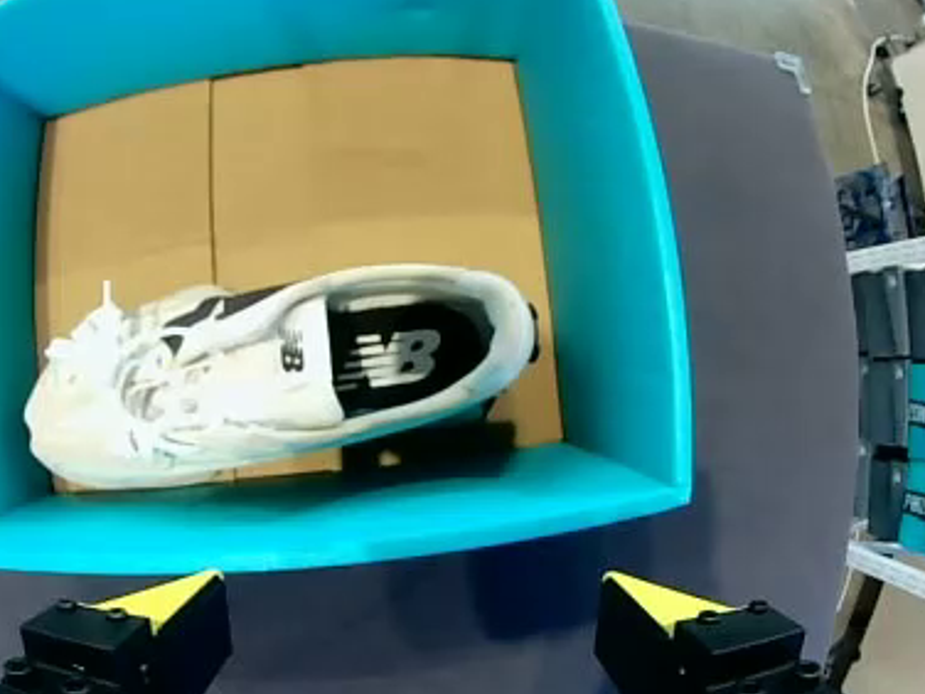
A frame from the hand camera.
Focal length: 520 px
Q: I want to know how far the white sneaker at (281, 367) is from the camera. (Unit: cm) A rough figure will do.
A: 21
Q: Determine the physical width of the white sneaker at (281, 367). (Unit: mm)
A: 70
